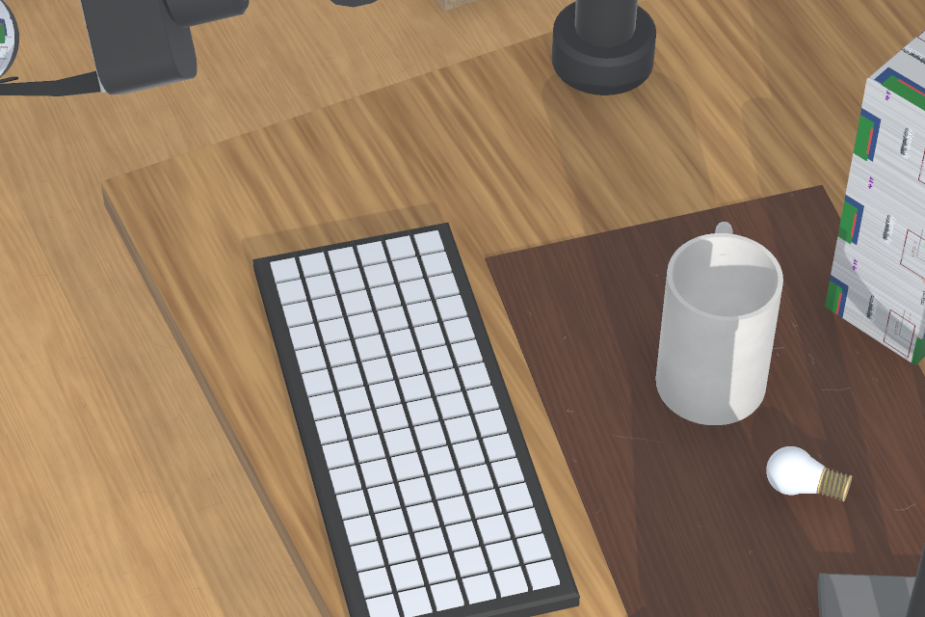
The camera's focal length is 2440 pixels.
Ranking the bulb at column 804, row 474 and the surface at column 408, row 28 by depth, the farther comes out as the surface at column 408, row 28.
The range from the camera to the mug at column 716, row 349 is 1.4 metres.
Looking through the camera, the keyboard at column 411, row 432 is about 1.5 metres away.
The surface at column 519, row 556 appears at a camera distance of 1.4 metres.
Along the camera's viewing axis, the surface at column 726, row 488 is 1.5 metres out.
